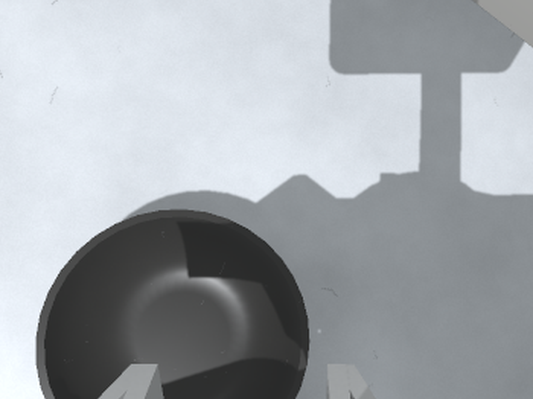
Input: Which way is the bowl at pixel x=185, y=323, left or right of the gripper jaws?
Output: Left.
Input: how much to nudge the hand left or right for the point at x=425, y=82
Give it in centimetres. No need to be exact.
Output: 7 centimetres to the right.
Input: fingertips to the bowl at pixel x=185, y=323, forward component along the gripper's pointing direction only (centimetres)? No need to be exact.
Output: 11 centimetres.
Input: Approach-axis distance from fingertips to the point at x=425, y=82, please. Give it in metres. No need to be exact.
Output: 0.19 metres.
